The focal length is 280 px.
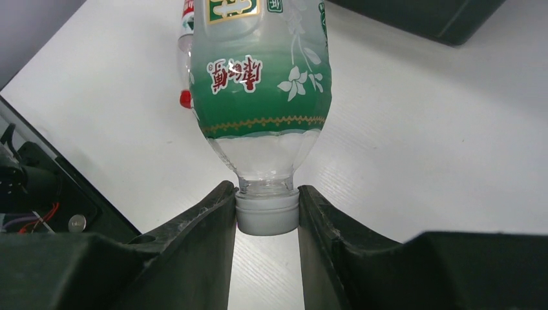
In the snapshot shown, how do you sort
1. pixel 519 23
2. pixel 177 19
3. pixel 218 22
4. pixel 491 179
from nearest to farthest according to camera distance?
pixel 218 22
pixel 491 179
pixel 519 23
pixel 177 19

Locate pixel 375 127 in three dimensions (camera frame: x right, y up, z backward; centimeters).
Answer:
(14.9, 3.7, -39.9)

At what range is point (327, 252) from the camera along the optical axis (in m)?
0.070

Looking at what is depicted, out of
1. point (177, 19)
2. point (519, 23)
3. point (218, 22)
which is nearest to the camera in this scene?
point (218, 22)

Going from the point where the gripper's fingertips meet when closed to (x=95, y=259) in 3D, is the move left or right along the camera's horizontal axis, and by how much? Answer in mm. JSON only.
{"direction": "left", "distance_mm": 19}

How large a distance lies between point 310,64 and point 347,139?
30.4 cm

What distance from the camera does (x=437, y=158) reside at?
1.234ft

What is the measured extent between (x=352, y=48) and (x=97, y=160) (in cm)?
45.0

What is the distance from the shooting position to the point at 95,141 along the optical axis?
465 millimetres

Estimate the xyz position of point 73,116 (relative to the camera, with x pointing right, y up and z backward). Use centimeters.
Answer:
(-34.8, 6.5, -48.4)

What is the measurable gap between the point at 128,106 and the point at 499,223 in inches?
22.41

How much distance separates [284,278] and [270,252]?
0.120 ft

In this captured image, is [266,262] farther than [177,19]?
No

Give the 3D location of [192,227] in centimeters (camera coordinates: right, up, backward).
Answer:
(-2.4, -2.2, -8.5)

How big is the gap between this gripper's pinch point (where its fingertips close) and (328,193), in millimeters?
254

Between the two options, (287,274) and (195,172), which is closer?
(287,274)

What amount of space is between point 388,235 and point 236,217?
0.297m

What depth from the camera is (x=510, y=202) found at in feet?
1.147

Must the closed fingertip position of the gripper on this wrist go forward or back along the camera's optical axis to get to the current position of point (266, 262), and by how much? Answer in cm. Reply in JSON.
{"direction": "forward", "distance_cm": 22.7}

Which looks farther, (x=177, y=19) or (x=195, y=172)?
(x=177, y=19)

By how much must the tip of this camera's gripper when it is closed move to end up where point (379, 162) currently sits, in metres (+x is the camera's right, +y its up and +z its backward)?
(0.151, 0.006, -0.237)

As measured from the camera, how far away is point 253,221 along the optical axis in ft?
0.400

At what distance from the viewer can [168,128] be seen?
1.476 ft

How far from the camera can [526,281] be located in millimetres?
30

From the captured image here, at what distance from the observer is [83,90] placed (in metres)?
0.495

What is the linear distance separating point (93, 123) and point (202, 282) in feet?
1.636

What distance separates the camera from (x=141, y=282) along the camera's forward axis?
4.6cm
